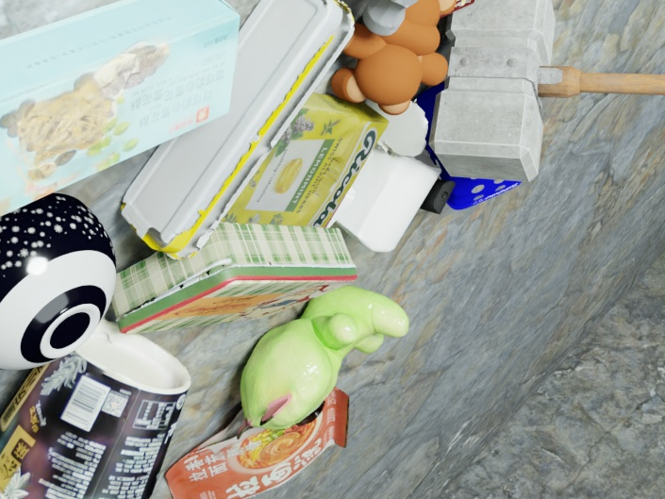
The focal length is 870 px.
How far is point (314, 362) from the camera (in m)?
0.864
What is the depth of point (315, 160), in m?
0.673
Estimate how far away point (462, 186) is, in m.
0.828
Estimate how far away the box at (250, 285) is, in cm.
69.9
